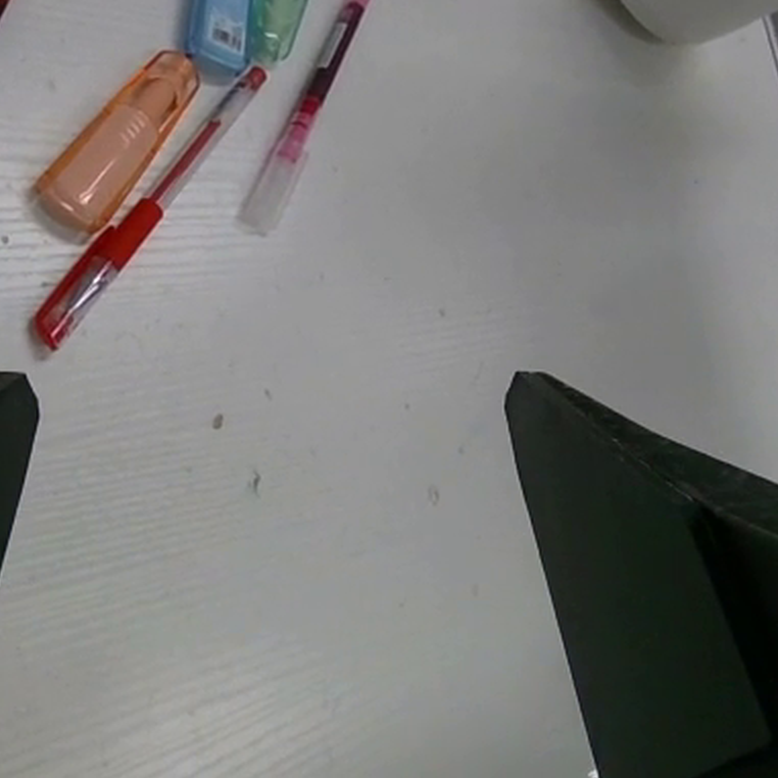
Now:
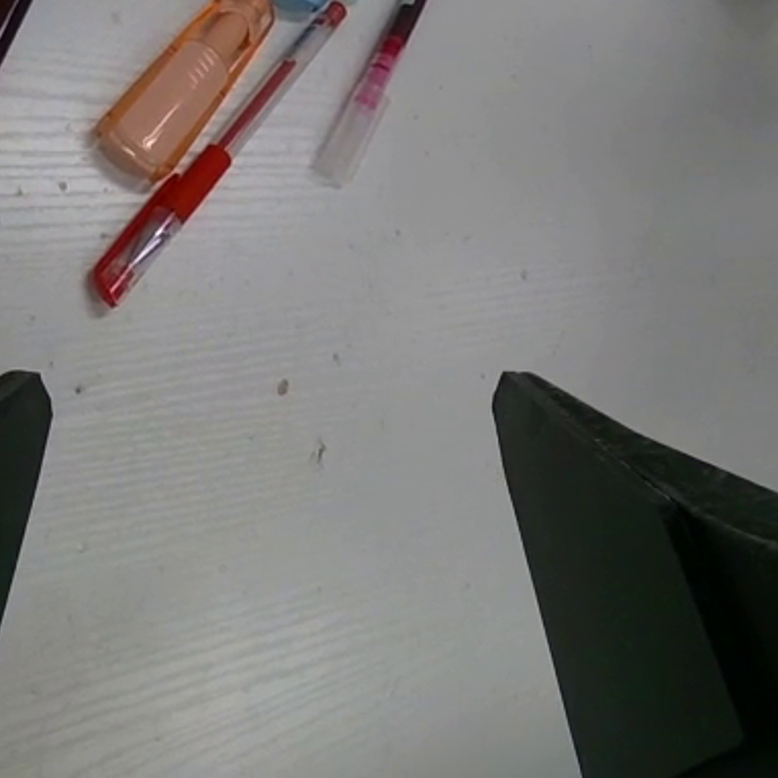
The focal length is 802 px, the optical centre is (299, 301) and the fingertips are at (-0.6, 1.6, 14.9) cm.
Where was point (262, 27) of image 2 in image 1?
[188, 91]
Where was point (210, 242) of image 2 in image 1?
[145, 288]
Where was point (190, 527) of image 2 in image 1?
[133, 557]
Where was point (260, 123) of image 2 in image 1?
[189, 178]
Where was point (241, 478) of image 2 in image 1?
[181, 509]
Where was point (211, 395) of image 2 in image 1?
[149, 430]
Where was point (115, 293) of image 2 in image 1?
[56, 337]
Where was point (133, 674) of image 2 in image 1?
[81, 701]
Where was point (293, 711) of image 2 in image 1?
[237, 732]
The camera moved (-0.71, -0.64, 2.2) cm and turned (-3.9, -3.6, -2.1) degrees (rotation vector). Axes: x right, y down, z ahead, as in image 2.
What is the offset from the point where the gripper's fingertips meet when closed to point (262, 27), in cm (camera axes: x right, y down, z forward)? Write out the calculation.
Match in image 1: (188, 91)
Lens distortion: small
Corrected for the turn = (188, 91) rotated by (3.9, 3.6, 2.1) degrees = (246, 30)
Parallax in x = 246 − 262 = -16 px
Pixels from centre = 246 − 299 = -53 px
Depth = (focal length × move right − pixels from centre × move ahead) ÷ parallax = (802 × (-0.71) − (-53) × 2.2) ÷ (-16) = (-569.42 − (-116.6)) ÷ (-16) = -452.82 ÷ (-16) = 28.3 cm
Right of the camera = (x − centre x) × depth ÷ focal length = (262 − 299) × 28.3 ÷ 802 = -1.3 cm
Down from the camera = (y − centre y) × depth ÷ focal length = (27 − 301) × 28.3 ÷ 802 = -9.7 cm
From the fingertips = (right, down, depth) − fingertips = (-1.3, -9.7, 28.3) − (-0.6, 1.6, 14.9) = (-0.7, -11.3, 13.4) cm
Is that point where the fingertips would close? no
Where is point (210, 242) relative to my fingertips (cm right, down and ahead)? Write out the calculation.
Match in image 1: (145, 288)
Lens distortion: small
Corrected for the turn = (145, 288) rotated by (3.9, 3.6, 2.1) degrees = (198, 229)
Parallax in y = 229 − 242 = -13 px
Pixels from centre = 229 − 301 = -72 px
Depth = (focal length × move down − pixels from centre × move ahead) ÷ parallax = (802 × (-0.64) − (-72) × 2.2) ÷ (-13) = (-513.28 − (-158.4)) ÷ (-13) = -354.88 ÷ (-13) = 27.3 cm
Right of the camera = (x − centre x) × depth ÷ focal length = (210 − 299) × 27.3 ÷ 802 = -3.0 cm
Down from the camera = (y − centre y) × depth ÷ focal length = (242 − 301) × 27.3 ÷ 802 = -2.0 cm
From the fingertips = (right, down, depth) − fingertips = (-3.0, -2.0, 27.3) − (-0.6, 1.6, 14.9) = (-2.4, -3.6, 12.4) cm
Is that point where the fingertips would close? no
